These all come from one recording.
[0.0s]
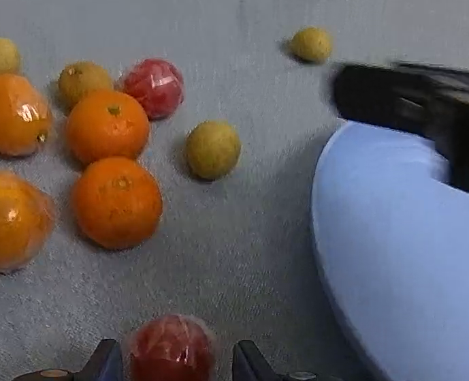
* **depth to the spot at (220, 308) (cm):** 20.7
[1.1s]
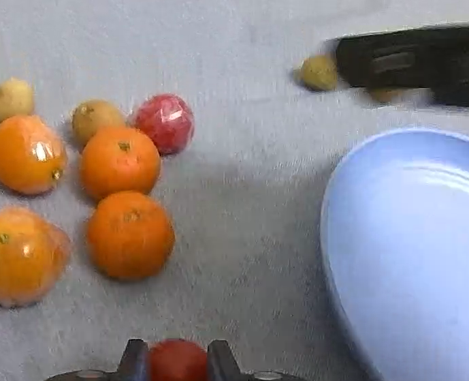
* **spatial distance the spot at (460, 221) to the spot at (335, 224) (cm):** 9.4
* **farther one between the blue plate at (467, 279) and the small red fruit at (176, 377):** blue plate
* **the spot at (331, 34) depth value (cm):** 39.0
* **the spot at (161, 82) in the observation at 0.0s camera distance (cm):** 24.7
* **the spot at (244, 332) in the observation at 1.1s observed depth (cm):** 21.1
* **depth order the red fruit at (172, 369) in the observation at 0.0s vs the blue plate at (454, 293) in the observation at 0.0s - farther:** blue plate
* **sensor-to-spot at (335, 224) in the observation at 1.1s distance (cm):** 23.8
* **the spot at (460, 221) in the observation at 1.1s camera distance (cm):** 27.8
